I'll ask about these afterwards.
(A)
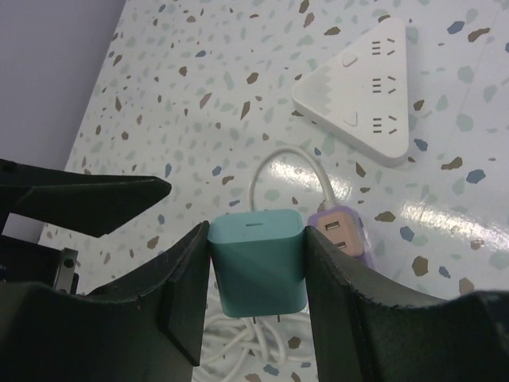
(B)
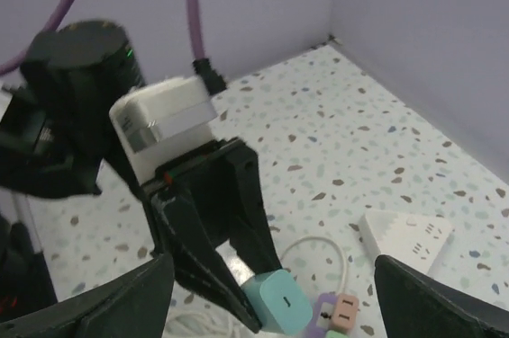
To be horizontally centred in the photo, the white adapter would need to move left.
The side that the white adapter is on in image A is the right.
